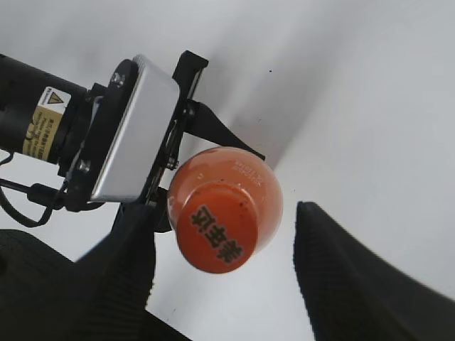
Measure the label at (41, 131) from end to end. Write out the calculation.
True span ≈ 4.6 cm
Endpoints: (32, 156), (58, 90)
Span in pixels = √((58 - 32)² + (156 - 90)²) = 71 px
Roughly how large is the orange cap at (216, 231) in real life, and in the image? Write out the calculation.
True span ≈ 3.2 cm
Endpoints: (207, 271), (228, 185)
Span in pixels = √((228 - 207)² + (271 - 185)²) = 89 px
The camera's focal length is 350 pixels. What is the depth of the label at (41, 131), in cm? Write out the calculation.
Depth = focal length · true span / span in pixels = 350 · 4.6 / 71 = 22.7 cm
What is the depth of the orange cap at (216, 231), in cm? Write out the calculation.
Depth = focal length · true span / span in pixels = 350 · 3.2 / 89 = 12.6 cm
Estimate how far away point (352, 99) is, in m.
0.35
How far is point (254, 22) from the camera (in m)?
0.36
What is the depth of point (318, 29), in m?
0.35
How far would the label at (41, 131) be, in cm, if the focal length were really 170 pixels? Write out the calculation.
Depth = focal length · true span / span in pixels = 170 · 4.6 / 71 = 11.0 cm
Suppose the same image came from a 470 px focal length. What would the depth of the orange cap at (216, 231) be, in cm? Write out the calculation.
Depth = focal length · true span / span in pixels = 470 · 3.2 / 89 = 16.9 cm
